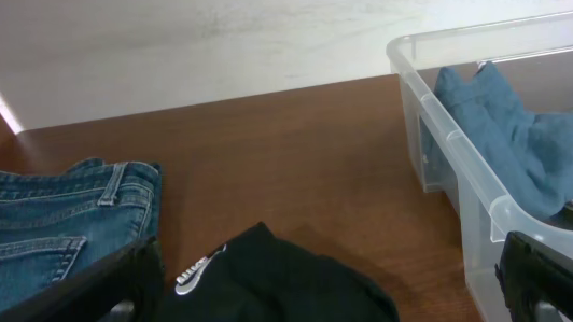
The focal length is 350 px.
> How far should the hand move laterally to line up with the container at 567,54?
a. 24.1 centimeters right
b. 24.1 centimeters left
a.
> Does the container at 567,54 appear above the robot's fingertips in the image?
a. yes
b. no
a.
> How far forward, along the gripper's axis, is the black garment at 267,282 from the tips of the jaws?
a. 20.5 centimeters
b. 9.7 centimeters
b.
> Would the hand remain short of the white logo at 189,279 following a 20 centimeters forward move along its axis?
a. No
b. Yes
a.
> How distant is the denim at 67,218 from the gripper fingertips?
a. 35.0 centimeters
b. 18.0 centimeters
a.
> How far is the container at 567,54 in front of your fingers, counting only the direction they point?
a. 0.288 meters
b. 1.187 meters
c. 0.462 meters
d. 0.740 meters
a.
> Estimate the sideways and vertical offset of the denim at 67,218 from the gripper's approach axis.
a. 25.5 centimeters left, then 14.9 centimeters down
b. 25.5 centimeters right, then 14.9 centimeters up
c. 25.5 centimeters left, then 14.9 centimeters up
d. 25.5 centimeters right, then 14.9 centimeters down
a.
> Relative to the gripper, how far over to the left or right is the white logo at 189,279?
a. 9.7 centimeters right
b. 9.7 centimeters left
b.
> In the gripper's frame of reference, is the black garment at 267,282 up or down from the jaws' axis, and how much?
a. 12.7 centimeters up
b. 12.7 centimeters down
b.
